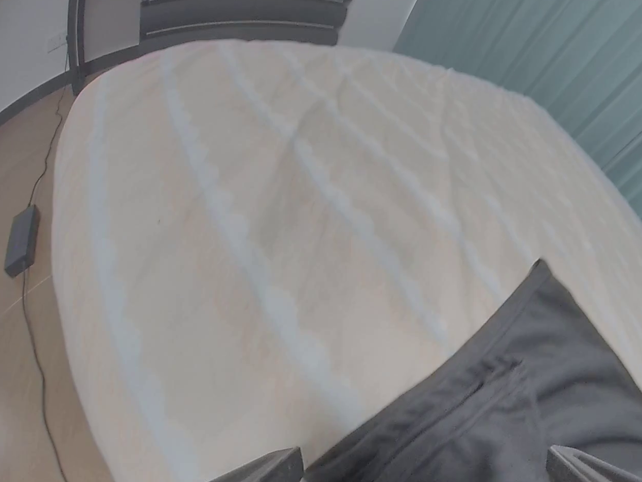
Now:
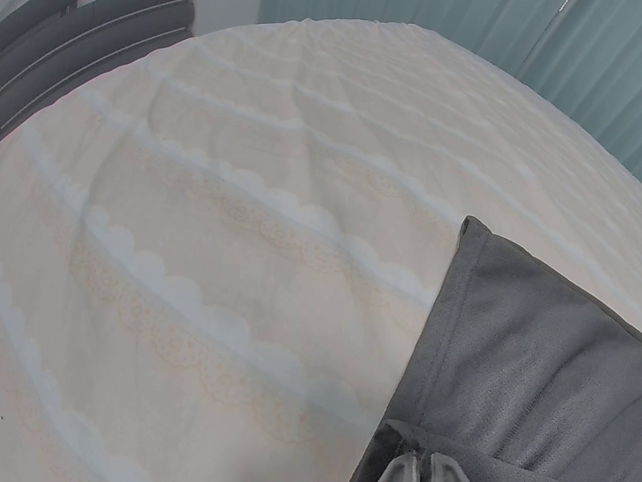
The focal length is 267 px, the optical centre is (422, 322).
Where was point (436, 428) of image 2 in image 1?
[491, 368]
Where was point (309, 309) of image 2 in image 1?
[435, 267]
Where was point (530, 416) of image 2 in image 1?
[549, 396]
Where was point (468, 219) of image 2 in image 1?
[540, 260]
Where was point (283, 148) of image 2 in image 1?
[433, 167]
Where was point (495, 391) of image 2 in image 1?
[531, 367]
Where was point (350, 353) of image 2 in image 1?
[452, 302]
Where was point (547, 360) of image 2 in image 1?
[569, 369]
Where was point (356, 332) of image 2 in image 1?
[458, 293]
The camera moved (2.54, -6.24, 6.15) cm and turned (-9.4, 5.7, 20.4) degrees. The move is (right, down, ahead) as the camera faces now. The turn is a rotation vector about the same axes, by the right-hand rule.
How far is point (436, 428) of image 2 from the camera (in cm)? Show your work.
Same point in image 1: (491, 368)
Lens distortion: small
Corrected for the turn = (491, 368) rotated by (9.4, -5.7, -20.4) degrees = (467, 303)
Shift in y = 303 - 428 = -125 px
Pixels from centre = 303 - 322 = -19 px
Depth = (focal length · move down - pixels from centre · move ahead) / shift = (267 · (-6.24) - (-19) · 6.15) / (-125) = (-1666.08 - (-116.85)) / (-125) = -1549.23 / (-125) = 12.4 cm
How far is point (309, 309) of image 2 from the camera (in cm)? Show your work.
Same point in image 1: (435, 267)
Lens distortion: small
Corrected for the turn = (435, 267) rotated by (9.4, -5.7, -20.4) degrees = (380, 224)
Shift in y = 224 - 309 = -85 px
Pixels from centre = 224 - 322 = -98 px
Depth = (focal length · move down - pixels from centre · move ahead) / shift = (267 · (-6.24) - (-98) · 6.15) / (-85) = (-1666.08 - (-602.7)) / (-85) = -1063.38 / (-85) = 12.5 cm
